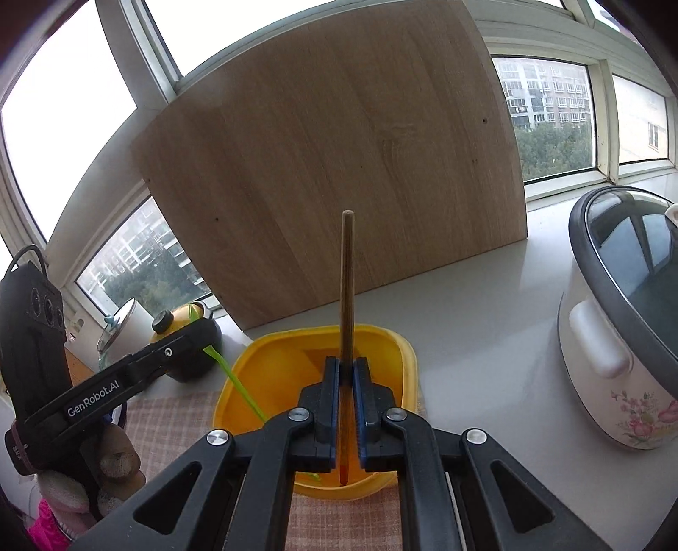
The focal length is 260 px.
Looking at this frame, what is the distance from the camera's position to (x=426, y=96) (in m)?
0.249

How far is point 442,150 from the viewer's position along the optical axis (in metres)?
0.291

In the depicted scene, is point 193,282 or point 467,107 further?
point 193,282

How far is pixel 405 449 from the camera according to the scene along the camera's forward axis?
63 millimetres

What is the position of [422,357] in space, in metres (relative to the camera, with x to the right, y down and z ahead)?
(0.099, 0.077, 0.302)

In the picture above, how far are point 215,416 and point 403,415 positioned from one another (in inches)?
6.34

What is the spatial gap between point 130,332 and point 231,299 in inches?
11.01

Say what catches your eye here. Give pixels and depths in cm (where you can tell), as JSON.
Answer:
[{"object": "white countertop", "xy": [466, 305], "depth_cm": 32.7}, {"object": "white rice cooker", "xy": [615, 360]}, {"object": "yellow holder", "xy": [314, 381]}]

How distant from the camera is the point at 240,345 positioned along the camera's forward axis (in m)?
0.449

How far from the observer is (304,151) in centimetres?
29.8

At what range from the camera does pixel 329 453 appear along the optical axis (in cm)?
6.7

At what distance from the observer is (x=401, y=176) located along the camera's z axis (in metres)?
0.317

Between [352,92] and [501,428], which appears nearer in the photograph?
[501,428]

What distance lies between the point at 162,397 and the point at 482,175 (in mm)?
711

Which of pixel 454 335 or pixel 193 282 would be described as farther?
pixel 193 282

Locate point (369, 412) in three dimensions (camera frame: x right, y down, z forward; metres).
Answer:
(0.009, 0.040, 0.081)

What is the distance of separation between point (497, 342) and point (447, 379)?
0.257 feet

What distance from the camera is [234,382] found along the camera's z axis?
7.36 inches
